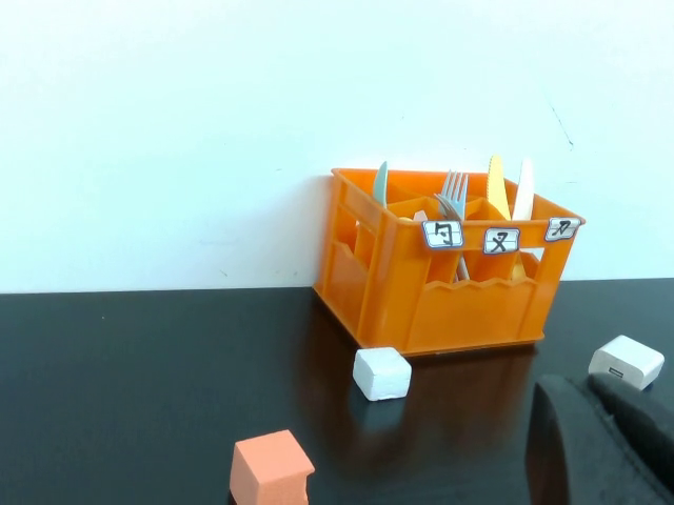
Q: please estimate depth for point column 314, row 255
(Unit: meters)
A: 0.665 m.
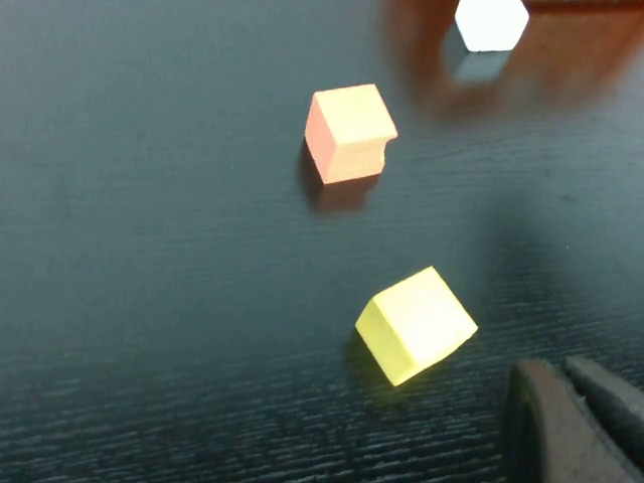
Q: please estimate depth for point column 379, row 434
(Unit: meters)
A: 0.283 m.
